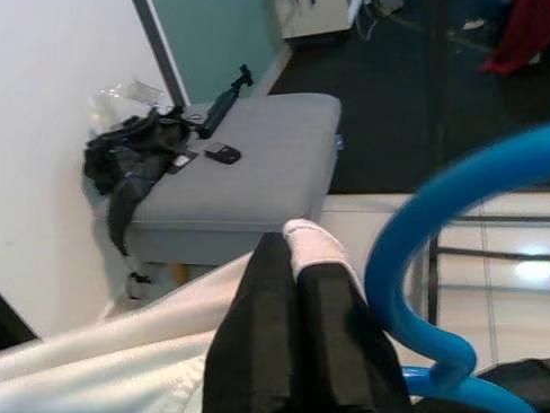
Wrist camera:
depth to the surface at (2, 315): 86.9 cm
distance camera to the surface at (543, 271): 111.2 cm
Distance (the surface at (178, 274), the surface at (179, 319)): 119.7 cm
how much farther the surface at (178, 274) is than the surface at (179, 319): 116.0 cm
depth margin the surface at (143, 219) over the surface at (319, 279): 93.5 cm
distance camera to the surface at (290, 239): 10.0 cm
distance from the surface at (543, 271) to the surface at (290, 239): 120.1 cm
the surface at (2, 315) distance from the surface at (319, 279): 97.8 cm
